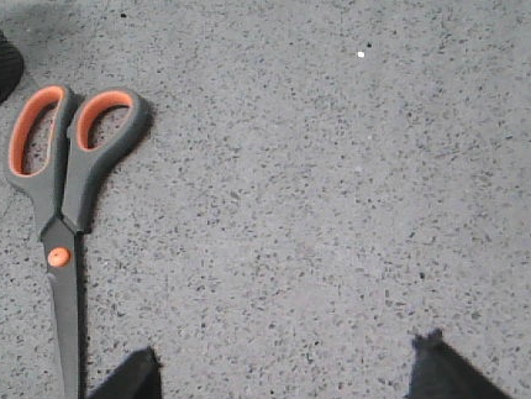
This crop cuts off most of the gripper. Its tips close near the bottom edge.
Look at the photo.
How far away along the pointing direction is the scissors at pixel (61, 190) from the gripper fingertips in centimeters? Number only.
20.1
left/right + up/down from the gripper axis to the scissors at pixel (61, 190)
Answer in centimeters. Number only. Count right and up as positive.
-11.5, -2.3
